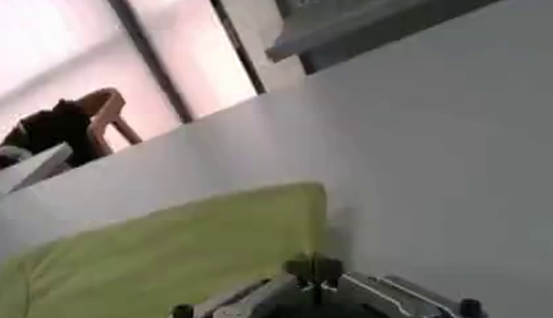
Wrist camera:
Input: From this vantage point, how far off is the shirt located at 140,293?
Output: 260 mm, roughly.
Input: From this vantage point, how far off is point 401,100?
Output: 360 mm, roughly.
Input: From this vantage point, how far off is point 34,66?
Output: 2059 mm, roughly.
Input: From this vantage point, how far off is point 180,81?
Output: 1904 mm, roughly.
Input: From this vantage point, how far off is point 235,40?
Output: 1000 mm, roughly.
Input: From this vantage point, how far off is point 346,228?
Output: 251 mm, roughly.
